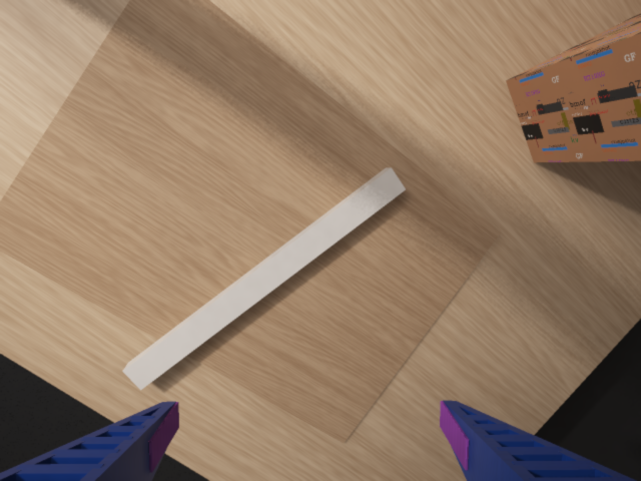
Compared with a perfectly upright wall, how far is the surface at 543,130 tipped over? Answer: 0°
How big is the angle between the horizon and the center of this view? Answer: 77°
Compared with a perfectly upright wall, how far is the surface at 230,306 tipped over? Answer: 90°
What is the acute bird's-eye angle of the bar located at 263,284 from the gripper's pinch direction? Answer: 37°
